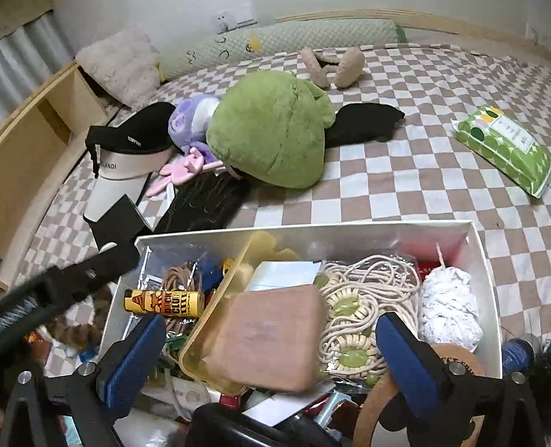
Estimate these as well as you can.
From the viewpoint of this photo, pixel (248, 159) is 29.1cm away.
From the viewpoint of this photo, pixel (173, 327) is 18.2cm away.
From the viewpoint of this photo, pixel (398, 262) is 17.5cm away.
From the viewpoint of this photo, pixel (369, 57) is 59.4cm away.
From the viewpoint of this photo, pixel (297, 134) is 30.0cm away.
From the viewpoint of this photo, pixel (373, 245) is 19.2cm away.
